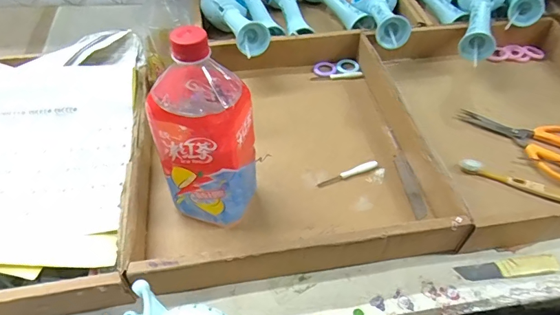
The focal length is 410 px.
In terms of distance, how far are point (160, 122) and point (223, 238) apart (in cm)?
15.5

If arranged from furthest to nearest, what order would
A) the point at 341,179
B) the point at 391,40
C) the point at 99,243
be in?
the point at 391,40
the point at 341,179
the point at 99,243

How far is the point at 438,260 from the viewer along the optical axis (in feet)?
1.46

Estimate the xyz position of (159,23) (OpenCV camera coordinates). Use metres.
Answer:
(-0.149, -0.166, 0.506)

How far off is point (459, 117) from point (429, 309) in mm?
298

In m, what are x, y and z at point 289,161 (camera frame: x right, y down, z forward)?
(0.012, 0.005, 0.532)

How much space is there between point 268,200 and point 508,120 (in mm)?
392

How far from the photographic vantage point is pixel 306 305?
0.41 meters

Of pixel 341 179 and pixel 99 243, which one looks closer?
pixel 99 243

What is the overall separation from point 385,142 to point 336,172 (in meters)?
0.09

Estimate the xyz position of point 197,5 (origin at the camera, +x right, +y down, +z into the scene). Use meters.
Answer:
(-0.143, -0.264, 0.709)

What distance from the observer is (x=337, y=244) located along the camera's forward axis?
0.40 meters

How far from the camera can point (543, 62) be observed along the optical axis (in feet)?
2.29

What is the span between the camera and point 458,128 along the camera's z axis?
57.9cm

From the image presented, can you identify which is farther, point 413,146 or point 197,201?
point 413,146

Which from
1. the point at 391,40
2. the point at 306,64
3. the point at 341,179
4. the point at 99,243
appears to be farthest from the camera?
the point at 306,64

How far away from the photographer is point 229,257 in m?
0.38

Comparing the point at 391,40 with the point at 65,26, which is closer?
the point at 391,40

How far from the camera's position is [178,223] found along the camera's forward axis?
46.2 centimetres

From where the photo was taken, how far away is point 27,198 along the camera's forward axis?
0.43 m

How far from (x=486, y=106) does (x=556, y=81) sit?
0.473 ft

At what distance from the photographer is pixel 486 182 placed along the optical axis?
0.52 metres

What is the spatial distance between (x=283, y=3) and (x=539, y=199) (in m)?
0.50
